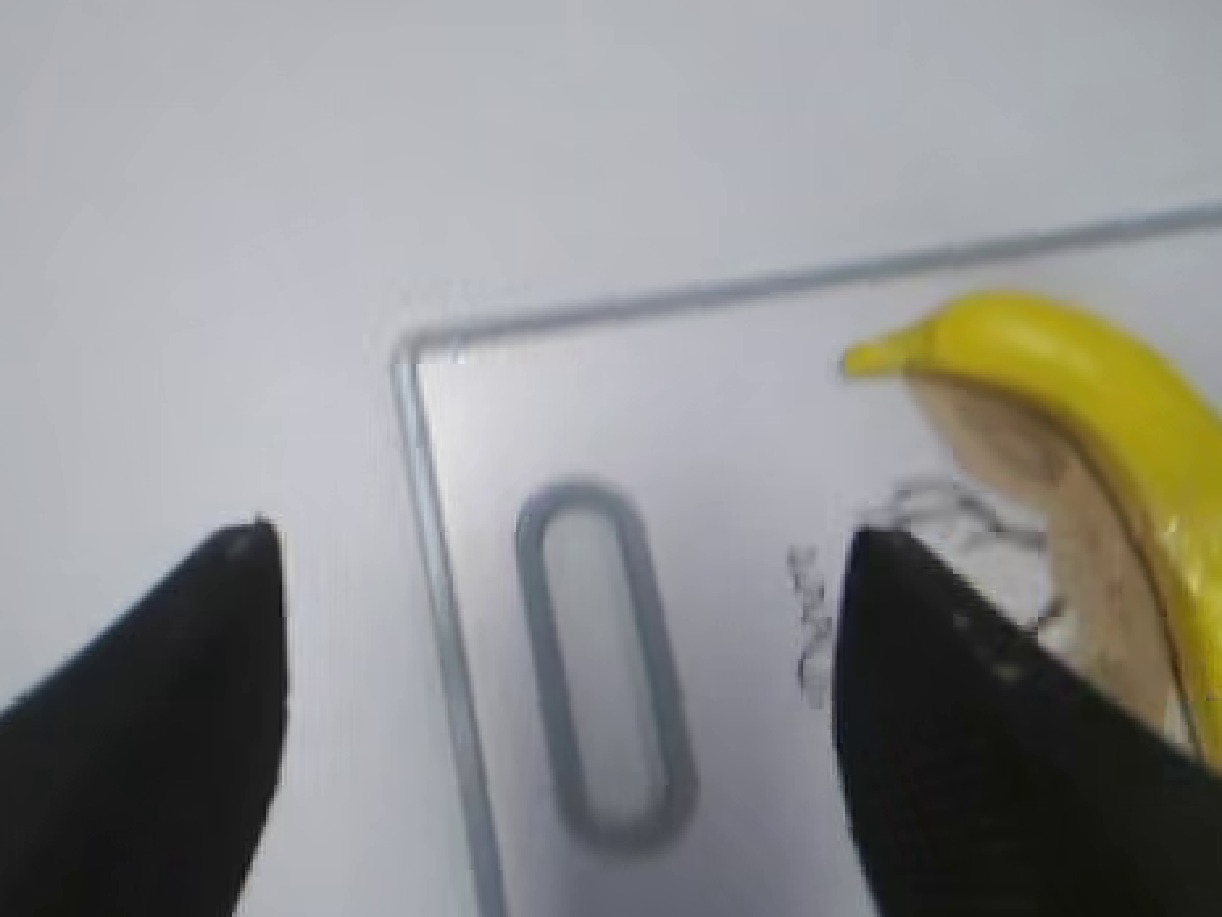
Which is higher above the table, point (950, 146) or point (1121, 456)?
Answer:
point (1121, 456)
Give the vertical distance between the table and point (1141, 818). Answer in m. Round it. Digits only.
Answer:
0.32
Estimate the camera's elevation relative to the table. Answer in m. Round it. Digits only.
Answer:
0.40
